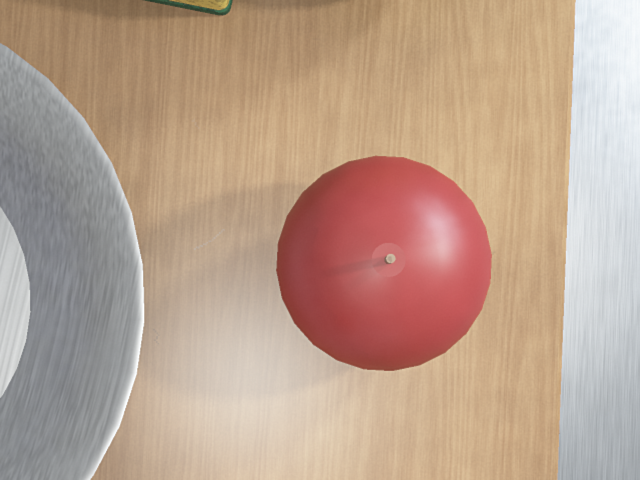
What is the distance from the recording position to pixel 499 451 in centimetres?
32.6

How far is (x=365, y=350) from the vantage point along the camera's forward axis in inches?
10.97

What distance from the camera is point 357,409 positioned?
328 mm

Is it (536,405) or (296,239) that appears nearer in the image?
(296,239)

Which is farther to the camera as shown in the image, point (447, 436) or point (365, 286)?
point (447, 436)

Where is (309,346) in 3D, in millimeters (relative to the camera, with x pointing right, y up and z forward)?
(-4, -37, 329)

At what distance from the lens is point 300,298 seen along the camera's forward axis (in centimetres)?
28.1

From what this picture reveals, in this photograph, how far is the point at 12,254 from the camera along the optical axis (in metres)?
0.33

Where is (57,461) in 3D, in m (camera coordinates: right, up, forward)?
(-0.085, -0.072, 0.310)

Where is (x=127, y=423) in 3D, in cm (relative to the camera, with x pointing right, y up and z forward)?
(-6.6, -6.3, 32.9)

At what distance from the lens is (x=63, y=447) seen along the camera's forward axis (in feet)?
1.02

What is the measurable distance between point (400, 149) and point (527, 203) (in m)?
0.05

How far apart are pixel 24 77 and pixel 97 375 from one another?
100mm

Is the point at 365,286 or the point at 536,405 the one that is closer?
the point at 365,286

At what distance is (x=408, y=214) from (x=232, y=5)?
114mm

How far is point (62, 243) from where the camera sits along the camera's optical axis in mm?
322

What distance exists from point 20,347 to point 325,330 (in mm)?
115

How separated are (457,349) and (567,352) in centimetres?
97.6

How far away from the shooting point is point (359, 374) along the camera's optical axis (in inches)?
12.93

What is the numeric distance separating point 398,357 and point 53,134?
0.14 metres

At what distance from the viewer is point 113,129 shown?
1.097ft
